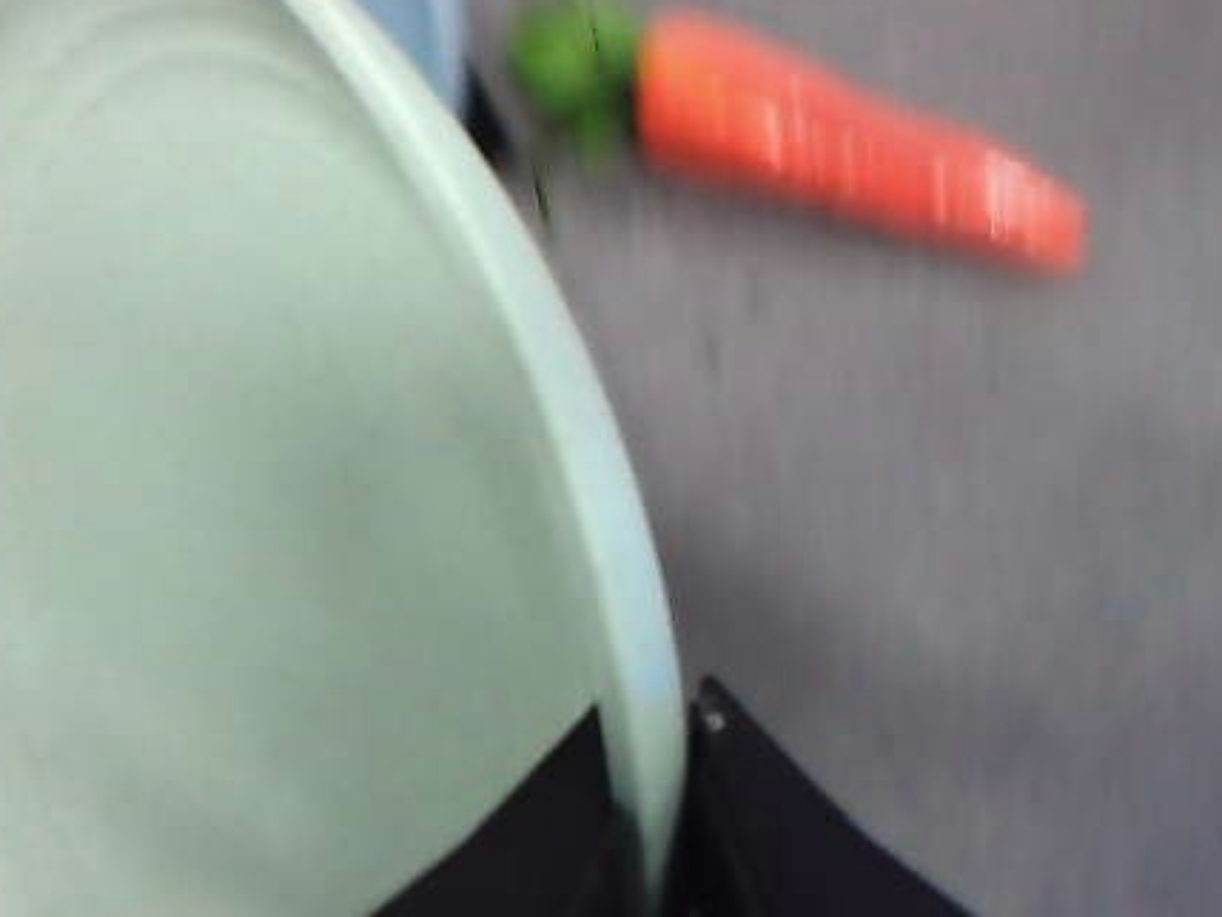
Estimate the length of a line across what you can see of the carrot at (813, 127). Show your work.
Actual size ≈ 18.5 cm
Opposite edges: (510, 44), (1078, 201)
Apparent size = √((1078 - 510)² + (201 - 44)²) = 589 px
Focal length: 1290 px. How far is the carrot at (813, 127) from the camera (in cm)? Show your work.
Distance from the camera = focal length × actual size / apparent size = 1290 × 18.5 / 589 = 40.5 cm
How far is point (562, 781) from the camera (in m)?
0.106
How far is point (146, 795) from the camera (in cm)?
19.5
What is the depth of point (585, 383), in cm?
10.3
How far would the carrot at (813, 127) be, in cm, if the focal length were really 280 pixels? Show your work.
Distance from the camera = focal length × actual size / apparent size = 280 × 18.5 / 589 = 8.8 cm
